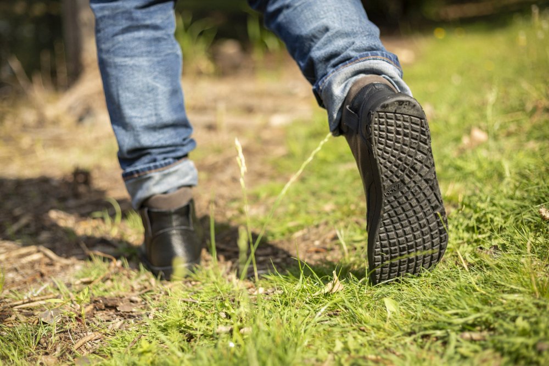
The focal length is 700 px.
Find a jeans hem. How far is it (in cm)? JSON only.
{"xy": [161, 181], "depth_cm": 109.9}
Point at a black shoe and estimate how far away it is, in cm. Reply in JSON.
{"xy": [396, 180], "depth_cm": 90.9}
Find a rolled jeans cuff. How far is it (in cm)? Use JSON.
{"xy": [351, 74], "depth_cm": 96.5}
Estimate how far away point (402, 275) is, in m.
0.949
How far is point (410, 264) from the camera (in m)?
0.934
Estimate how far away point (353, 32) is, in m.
0.980
